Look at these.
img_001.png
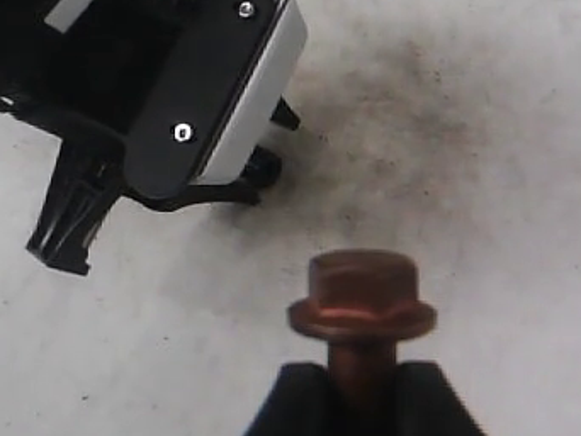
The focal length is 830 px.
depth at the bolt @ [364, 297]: 10.5 cm
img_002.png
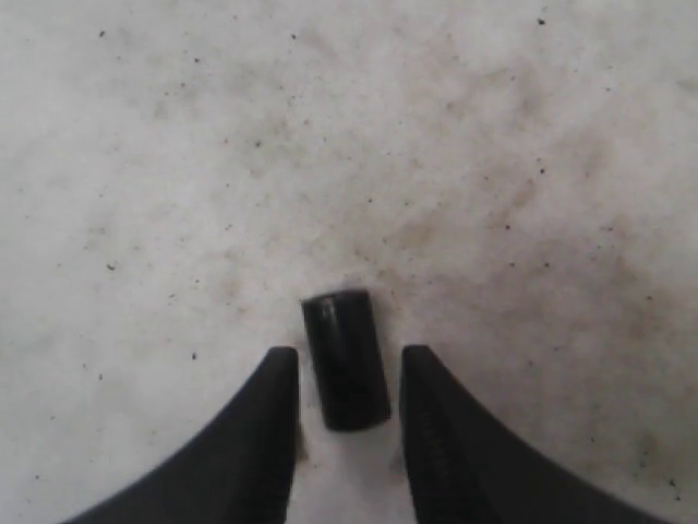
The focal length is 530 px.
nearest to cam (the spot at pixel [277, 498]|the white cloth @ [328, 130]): The spot at pixel [277, 498]
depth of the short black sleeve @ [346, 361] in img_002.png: 13.3 cm
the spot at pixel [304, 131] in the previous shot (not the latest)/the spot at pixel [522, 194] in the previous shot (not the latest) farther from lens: The spot at pixel [304, 131] in the previous shot (not the latest)
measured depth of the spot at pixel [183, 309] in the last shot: 14.9 cm
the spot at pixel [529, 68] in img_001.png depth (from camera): 37.7 cm
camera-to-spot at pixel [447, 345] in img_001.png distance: 34.6 cm
